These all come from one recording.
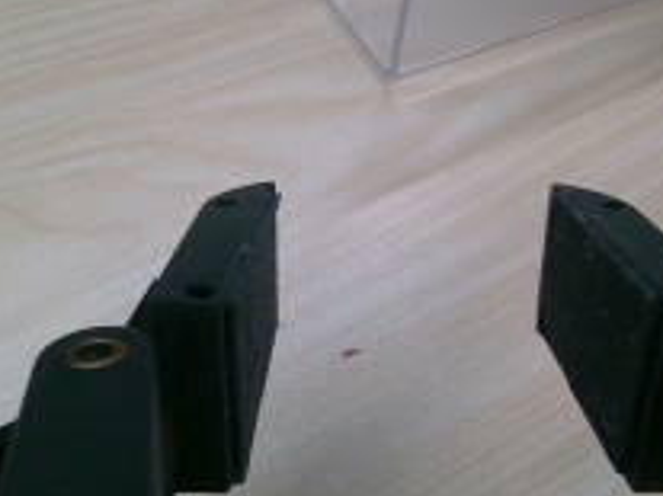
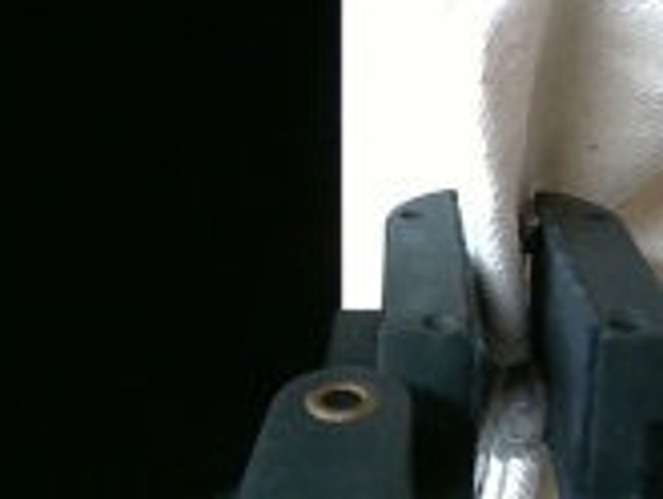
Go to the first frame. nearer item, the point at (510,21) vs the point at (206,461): the point at (206,461)
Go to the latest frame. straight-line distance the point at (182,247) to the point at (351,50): 0.482m
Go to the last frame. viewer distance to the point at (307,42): 0.964m
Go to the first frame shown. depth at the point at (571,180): 0.174m
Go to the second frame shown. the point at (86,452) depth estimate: 1.029m
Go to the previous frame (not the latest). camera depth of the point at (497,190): 0.170m
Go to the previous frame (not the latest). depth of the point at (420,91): 0.186m
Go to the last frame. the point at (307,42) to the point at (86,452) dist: 0.524m
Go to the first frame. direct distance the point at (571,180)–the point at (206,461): 0.126m
